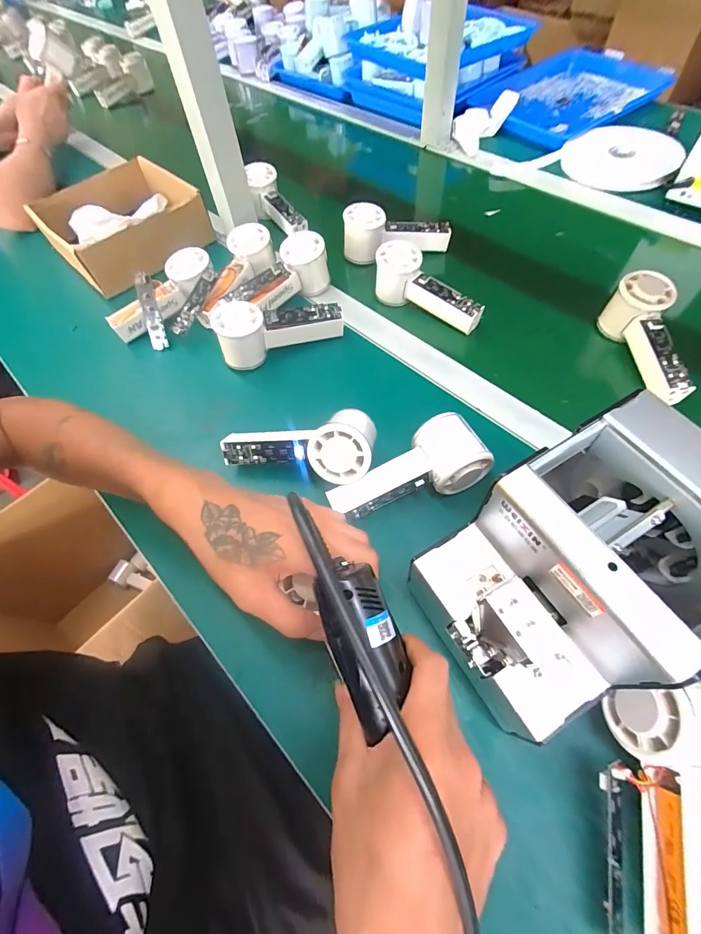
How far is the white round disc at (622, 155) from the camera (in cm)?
65.8
